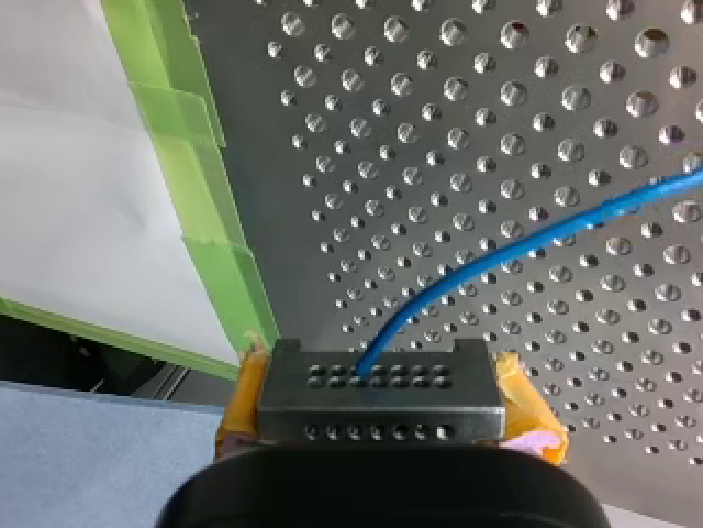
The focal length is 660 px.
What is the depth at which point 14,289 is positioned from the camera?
0.53 metres

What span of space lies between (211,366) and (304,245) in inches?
7.38

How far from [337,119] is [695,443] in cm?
22.5

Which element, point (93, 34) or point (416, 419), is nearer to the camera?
point (416, 419)

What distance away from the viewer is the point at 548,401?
13.12 inches

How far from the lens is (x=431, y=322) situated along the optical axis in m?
0.33

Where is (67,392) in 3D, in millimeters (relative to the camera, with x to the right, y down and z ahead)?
(-211, 96, 497)

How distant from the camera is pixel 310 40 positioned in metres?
0.24

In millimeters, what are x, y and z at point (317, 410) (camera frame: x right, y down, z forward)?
(-6, 25, 111)

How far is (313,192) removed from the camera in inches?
11.72

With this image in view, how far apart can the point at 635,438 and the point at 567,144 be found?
0.570ft

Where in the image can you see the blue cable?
[559, 227]

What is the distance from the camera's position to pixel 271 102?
0.892ft

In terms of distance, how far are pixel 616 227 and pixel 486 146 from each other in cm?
5.7

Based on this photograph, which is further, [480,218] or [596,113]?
[480,218]

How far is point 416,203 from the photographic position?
0.28 meters

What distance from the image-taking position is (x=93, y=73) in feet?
1.01

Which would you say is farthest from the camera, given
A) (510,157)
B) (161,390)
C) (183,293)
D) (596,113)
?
(161,390)
